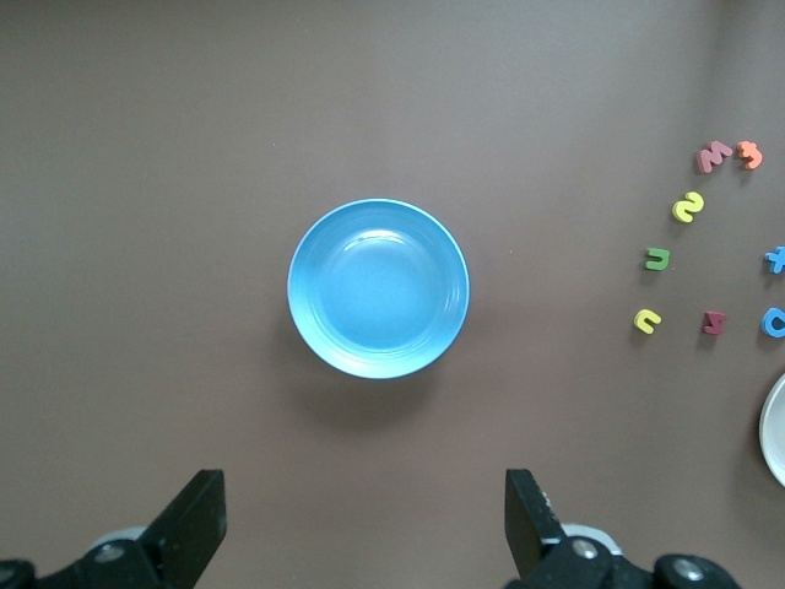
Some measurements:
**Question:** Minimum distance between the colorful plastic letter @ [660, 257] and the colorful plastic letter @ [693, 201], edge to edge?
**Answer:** 33 mm

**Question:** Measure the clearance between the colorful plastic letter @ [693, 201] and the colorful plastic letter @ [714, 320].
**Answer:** 105 mm

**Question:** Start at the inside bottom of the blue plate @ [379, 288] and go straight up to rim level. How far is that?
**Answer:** 20 mm

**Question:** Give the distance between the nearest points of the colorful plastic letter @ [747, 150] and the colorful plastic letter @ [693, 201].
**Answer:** 55 mm

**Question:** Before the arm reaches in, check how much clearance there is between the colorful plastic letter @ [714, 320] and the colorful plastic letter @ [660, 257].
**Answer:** 75 mm

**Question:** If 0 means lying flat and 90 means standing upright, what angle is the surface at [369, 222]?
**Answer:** 23 degrees

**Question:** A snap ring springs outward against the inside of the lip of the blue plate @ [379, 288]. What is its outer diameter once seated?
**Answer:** 185 mm

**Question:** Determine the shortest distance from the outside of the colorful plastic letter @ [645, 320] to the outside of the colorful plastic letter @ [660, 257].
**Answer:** 45 mm

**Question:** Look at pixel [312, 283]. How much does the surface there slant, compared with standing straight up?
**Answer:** 65 degrees

